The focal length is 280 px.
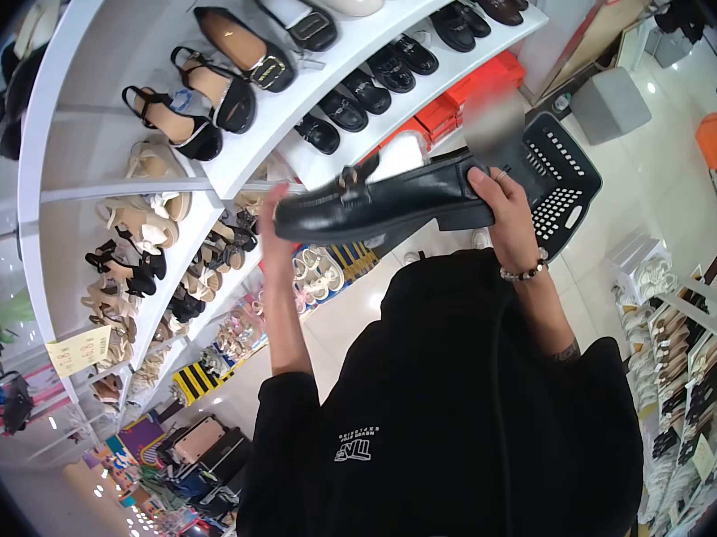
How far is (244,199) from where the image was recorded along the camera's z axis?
873 mm

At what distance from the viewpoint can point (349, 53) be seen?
1.125 ft

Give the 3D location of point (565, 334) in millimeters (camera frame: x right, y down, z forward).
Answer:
(274, 89, 284)

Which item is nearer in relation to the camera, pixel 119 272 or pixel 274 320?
pixel 274 320

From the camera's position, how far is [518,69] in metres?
0.838

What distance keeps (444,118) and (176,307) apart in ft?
4.582

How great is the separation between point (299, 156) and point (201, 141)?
43.3cm

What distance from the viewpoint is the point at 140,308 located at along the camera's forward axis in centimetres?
70.5

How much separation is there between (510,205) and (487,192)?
1.14 inches

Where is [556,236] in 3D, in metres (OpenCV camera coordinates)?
(0.704, -0.111, 0.793)

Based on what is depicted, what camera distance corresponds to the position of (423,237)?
1441mm

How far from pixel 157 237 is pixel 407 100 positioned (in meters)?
0.751

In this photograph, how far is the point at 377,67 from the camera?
1.922 ft

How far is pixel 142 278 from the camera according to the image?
22.67 inches

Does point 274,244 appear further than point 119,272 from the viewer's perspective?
No

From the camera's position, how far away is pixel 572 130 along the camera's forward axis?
39.91 inches

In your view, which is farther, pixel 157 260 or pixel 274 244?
pixel 157 260

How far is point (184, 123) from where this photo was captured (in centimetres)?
38.4

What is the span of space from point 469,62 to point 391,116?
297mm

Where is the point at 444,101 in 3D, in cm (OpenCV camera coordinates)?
(32.8, -64.3, 88.2)

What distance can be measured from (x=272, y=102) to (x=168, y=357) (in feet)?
5.152
